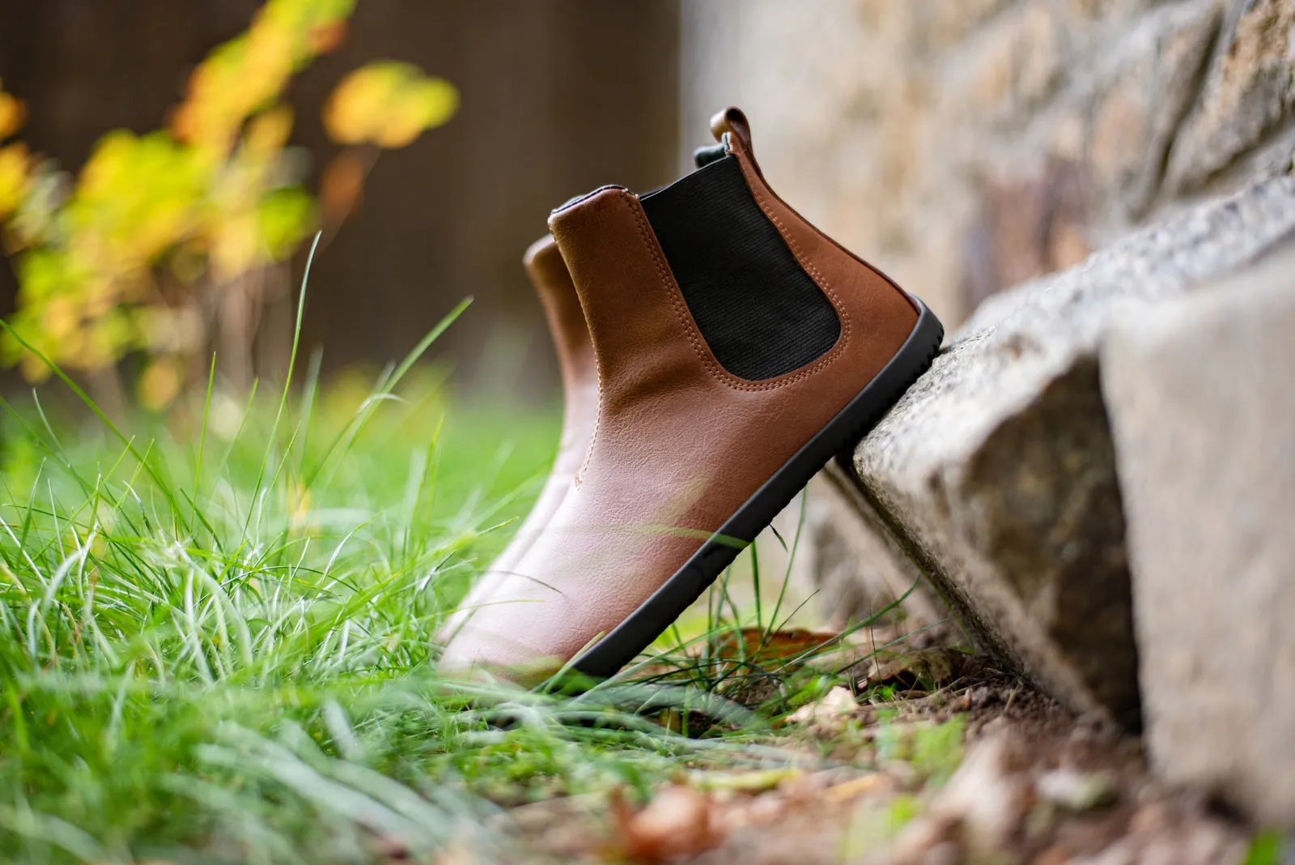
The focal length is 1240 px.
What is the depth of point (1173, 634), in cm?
41.7
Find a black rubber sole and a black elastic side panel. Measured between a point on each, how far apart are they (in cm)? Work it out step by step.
Black rubber sole: at (767, 503), depth ≈ 56.0 cm
Black elastic side panel: at (738, 274), depth ≈ 58.6 cm
Offset in the image plane ≈ 10.7 cm
Depth offset = 58.6 - 56.0 = 2.6 cm
Straight-line distance = √(offset in the image plane² + depth offset²) = √(10.7² + 2.6²) = 11.0 cm
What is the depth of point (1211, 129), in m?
0.646
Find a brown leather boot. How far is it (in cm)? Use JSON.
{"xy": [694, 404], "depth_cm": 57.2}
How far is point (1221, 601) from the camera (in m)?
0.400
